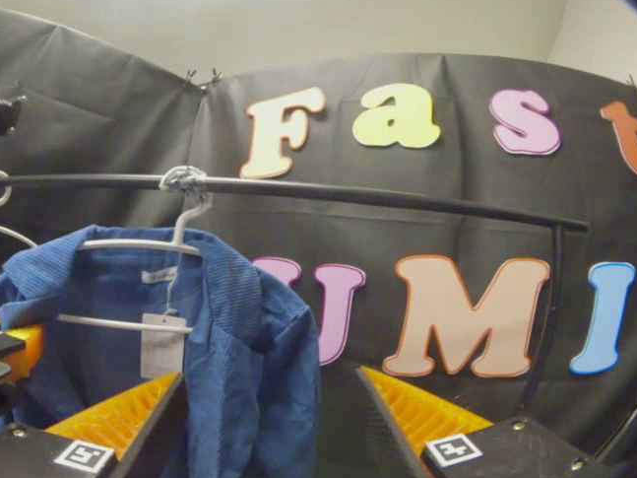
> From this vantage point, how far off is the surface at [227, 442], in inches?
Looks like 10.0 in.
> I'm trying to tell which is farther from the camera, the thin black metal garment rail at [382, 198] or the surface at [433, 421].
The thin black metal garment rail at [382, 198] is further away.
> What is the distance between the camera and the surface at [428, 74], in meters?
Maybe 0.795 m.
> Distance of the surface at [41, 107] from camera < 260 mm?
no
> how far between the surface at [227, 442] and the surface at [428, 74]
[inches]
It's about 42.1 in.
